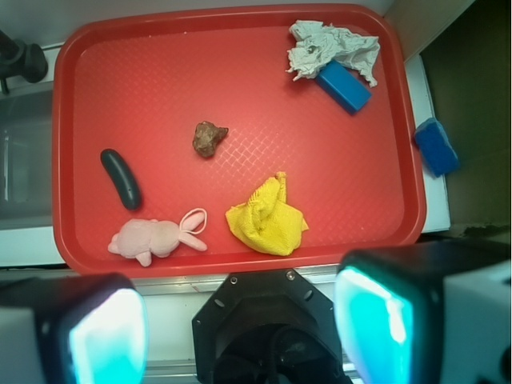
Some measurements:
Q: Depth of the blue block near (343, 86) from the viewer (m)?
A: 0.312 m
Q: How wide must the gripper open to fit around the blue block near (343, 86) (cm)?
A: 3.6 cm
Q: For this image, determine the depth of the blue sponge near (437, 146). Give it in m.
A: 0.286 m
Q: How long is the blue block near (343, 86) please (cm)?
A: 6.6 cm
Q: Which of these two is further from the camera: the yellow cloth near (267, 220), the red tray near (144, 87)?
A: The red tray
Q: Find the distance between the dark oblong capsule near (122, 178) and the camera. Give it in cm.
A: 29.1 cm
